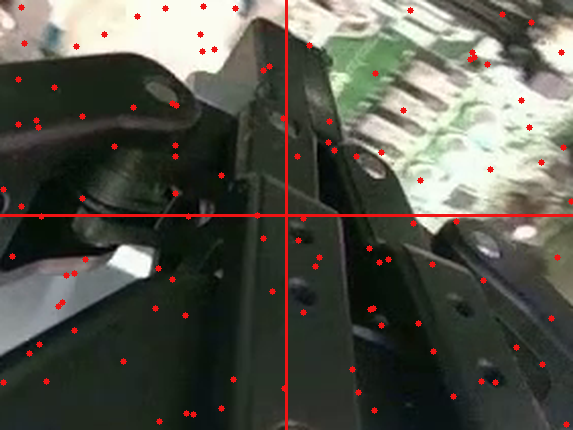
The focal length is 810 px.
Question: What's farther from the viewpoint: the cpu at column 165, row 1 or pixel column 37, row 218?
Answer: the cpu at column 165, row 1

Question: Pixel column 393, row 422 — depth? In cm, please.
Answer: 8.8 cm

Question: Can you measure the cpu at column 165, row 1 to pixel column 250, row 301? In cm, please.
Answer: 13.3 cm

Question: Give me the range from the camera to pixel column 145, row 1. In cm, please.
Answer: 19.6 cm

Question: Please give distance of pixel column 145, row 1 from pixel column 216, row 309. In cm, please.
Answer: 13.0 cm

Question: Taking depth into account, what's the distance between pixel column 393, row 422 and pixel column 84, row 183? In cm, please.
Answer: 5.1 cm

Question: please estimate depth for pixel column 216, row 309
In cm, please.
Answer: 8.6 cm

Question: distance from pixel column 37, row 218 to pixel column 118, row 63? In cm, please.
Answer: 2.5 cm

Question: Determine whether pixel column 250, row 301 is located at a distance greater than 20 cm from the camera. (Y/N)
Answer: N

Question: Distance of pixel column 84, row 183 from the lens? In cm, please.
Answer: 10.9 cm

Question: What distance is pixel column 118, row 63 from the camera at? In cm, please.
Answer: 11.2 cm

